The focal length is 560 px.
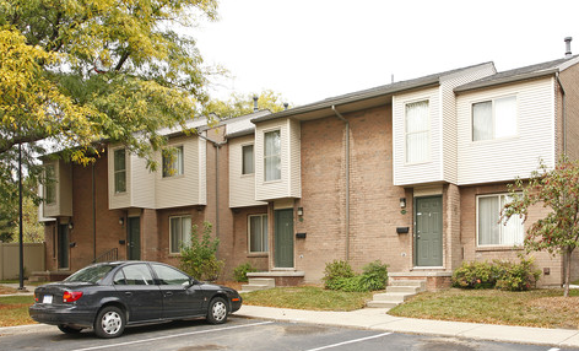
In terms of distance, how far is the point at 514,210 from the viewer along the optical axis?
12.9 metres

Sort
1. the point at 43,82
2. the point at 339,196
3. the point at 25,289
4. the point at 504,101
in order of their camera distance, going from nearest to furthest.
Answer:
1. the point at 43,82
2. the point at 504,101
3. the point at 339,196
4. the point at 25,289

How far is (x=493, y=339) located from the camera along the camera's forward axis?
984 cm

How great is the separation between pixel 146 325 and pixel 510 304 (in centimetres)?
820

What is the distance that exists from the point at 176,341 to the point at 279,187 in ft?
33.5

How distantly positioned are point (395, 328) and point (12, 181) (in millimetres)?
19991

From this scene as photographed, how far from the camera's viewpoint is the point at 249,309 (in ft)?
48.4

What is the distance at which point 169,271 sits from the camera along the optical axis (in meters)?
12.4

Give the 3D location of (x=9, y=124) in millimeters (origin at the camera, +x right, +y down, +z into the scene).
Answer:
(-6998, -1278, 14464)

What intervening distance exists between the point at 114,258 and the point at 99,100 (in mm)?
13513

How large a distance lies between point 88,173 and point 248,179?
943cm

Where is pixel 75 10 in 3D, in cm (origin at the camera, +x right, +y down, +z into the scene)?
(-506, -391, 1356)

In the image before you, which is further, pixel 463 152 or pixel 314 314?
pixel 463 152

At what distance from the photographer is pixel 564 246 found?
1241 cm

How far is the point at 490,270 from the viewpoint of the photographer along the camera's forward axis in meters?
15.2

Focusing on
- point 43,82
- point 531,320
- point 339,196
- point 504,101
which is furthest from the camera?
point 339,196

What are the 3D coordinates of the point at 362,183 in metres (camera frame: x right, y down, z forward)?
(2.43, 0.26, 18.56)

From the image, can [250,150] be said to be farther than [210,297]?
Yes

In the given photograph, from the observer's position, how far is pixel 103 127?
1518 cm

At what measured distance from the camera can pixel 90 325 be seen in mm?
10755

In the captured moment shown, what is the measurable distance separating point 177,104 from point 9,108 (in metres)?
4.17

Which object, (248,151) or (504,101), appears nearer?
(504,101)

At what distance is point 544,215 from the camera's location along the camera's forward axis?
594 inches
